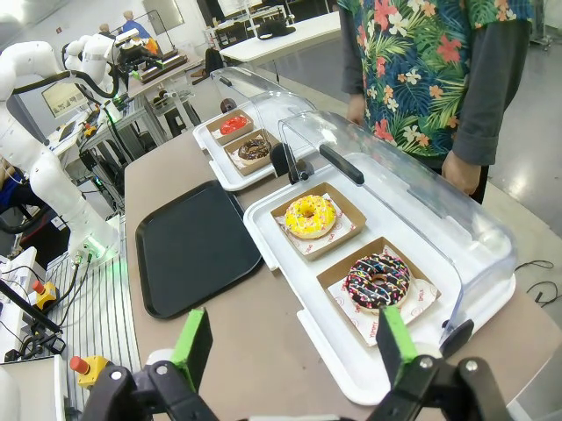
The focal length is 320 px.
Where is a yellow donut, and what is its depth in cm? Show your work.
Position in the image: (311, 215)
Edge pixels: (285, 217), (335, 217)
Size in pixels = 335 − 285 = 50 px
True size ≈ 9.2 cm
Distance from the camera = focal length × true size / size in pixels = 320 × 9.2 / 50 = 58.9 cm
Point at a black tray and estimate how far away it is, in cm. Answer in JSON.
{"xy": [196, 247], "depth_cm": 65.3}
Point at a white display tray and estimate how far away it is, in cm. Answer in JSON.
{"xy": [356, 366], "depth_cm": 38.4}
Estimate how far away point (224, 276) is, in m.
0.574
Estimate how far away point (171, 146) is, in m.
1.058
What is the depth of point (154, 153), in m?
1.067
